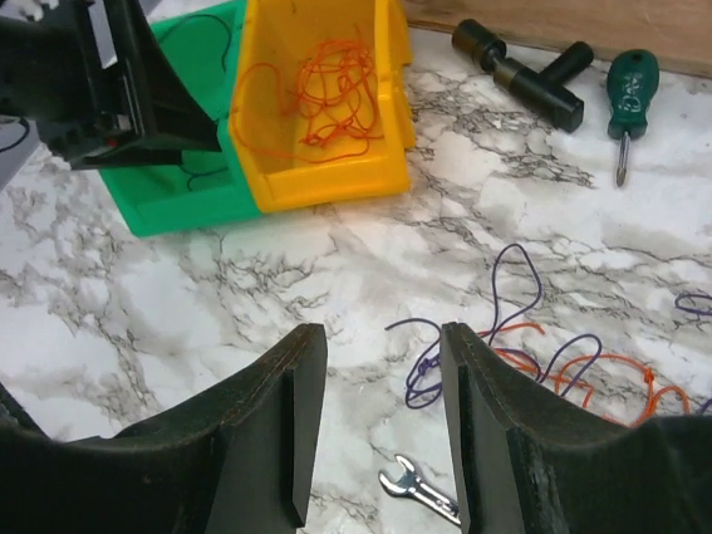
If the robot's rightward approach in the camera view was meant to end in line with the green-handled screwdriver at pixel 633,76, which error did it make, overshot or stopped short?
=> stopped short
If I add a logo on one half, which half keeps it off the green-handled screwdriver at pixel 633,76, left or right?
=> left
